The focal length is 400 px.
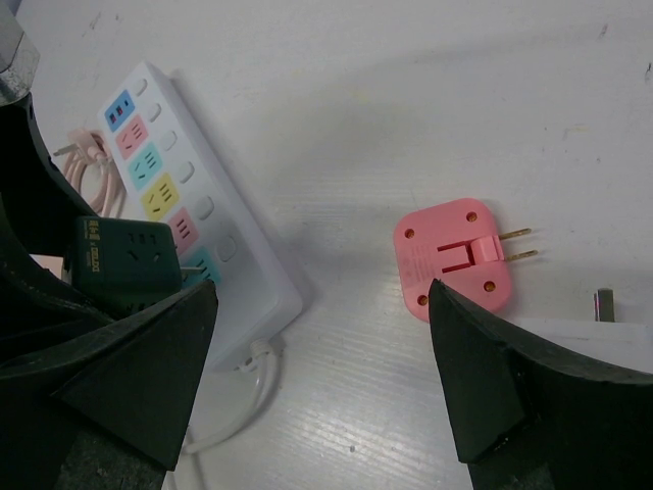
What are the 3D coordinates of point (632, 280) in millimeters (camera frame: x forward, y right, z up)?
(193, 145, -18)

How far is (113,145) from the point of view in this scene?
36.8cm

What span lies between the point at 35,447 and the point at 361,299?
0.657 ft

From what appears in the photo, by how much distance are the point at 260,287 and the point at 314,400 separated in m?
0.078

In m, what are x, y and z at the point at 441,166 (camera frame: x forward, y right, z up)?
(0.253, 0.067, 0.048)

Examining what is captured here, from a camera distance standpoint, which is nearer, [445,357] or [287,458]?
[445,357]

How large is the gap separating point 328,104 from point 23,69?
0.204 metres

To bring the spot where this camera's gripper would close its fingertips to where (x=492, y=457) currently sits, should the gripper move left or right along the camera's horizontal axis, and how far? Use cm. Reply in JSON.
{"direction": "right", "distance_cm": 4.0}

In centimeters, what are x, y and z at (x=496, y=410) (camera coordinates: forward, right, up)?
(8.5, 3.5, -3.6)

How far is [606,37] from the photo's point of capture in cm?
22.9

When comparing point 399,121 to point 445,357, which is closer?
point 445,357

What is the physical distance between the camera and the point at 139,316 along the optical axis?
108 millimetres

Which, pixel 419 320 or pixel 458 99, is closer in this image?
pixel 419 320

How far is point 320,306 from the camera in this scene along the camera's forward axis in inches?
10.41

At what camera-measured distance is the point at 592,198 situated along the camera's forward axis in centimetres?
21.1

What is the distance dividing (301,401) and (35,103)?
1.811 ft

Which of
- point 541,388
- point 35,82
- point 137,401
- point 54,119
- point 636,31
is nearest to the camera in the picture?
point 541,388

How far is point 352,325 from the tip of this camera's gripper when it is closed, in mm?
109

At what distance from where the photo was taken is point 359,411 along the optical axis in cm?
23.5

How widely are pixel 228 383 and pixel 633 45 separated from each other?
32.5cm

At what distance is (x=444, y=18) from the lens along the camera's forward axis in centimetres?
28.2

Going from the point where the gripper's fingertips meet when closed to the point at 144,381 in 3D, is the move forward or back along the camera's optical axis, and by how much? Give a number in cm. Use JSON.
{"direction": "back", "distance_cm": 5.3}

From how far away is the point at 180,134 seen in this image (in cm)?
33.0

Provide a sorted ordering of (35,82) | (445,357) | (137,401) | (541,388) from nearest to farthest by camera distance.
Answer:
(541,388) → (137,401) → (445,357) → (35,82)

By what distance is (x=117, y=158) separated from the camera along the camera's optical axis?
1.184ft

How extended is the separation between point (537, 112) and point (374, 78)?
11.7 cm

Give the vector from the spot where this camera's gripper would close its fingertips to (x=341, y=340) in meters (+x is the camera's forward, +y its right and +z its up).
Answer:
(0.103, 0.010, -0.043)
